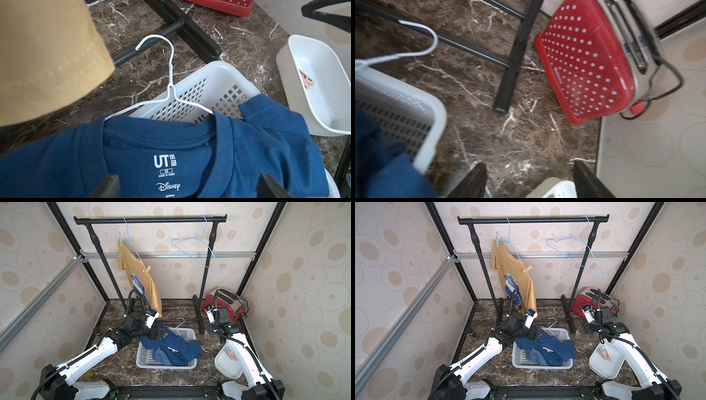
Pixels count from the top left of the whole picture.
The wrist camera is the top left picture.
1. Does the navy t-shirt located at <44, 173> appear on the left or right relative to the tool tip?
left
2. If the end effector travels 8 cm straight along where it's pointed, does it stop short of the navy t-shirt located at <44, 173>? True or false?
False.
